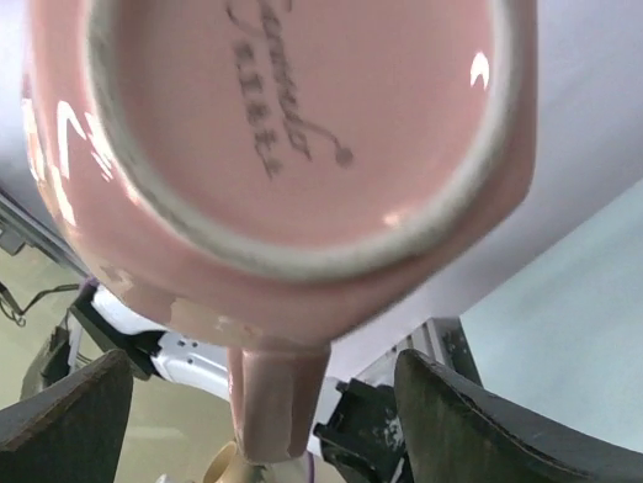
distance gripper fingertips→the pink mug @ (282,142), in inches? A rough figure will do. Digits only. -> 4
